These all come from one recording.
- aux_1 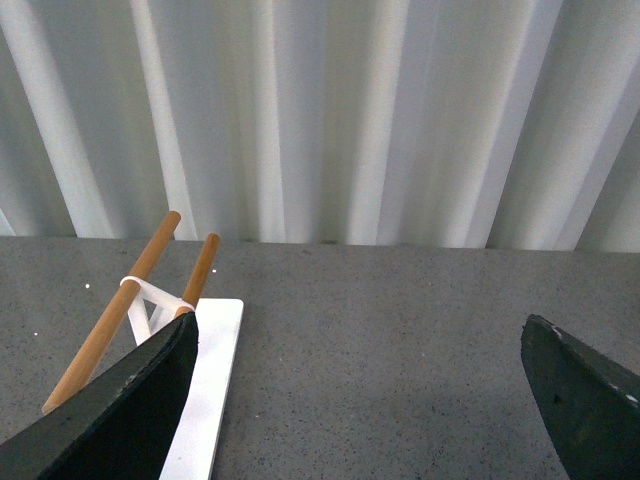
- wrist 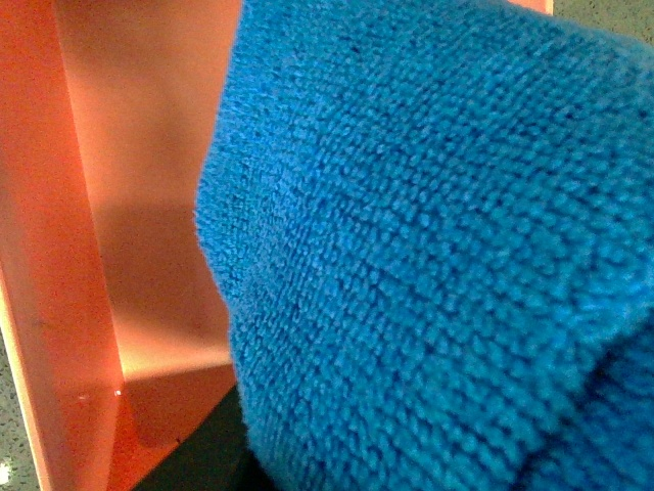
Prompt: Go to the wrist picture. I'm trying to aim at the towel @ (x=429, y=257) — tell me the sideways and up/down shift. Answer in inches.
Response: 0.3 right; 1.5 up

